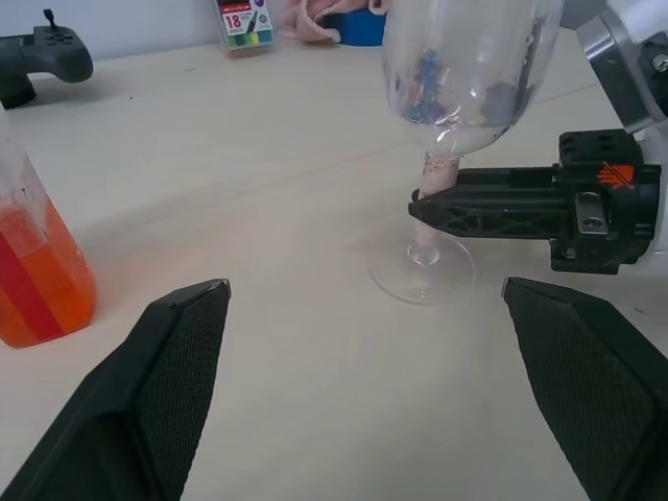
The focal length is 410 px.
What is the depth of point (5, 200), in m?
0.165
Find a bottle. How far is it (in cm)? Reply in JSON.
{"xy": [47, 284], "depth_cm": 19.3}
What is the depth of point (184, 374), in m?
0.074
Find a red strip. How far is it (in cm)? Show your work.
Location: (17, 284)
Opposite edges: (10, 298), (33, 283)
Span in the image = sqrt((33 - 10)^2 + (298 - 283)^2) = 27 px
Physical span ≈ 1.2 cm
Distance from the camera = focal length * physical span / span in the image = 410 * 1.2 / 27 = 18.2 cm
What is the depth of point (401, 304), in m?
0.231
